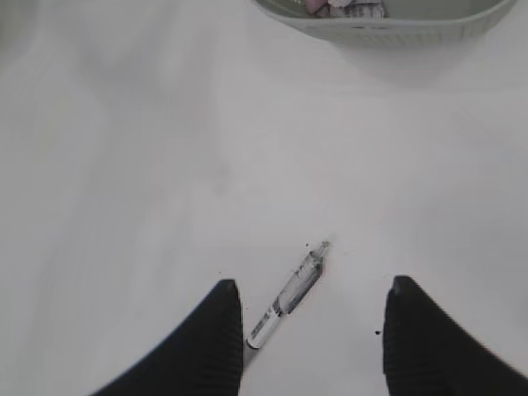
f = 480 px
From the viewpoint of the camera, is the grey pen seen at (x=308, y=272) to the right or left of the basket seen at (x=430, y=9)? left
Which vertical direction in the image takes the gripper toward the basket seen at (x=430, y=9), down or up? up
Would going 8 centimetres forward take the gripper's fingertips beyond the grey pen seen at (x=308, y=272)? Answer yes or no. No
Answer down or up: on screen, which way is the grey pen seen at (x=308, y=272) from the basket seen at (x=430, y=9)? down
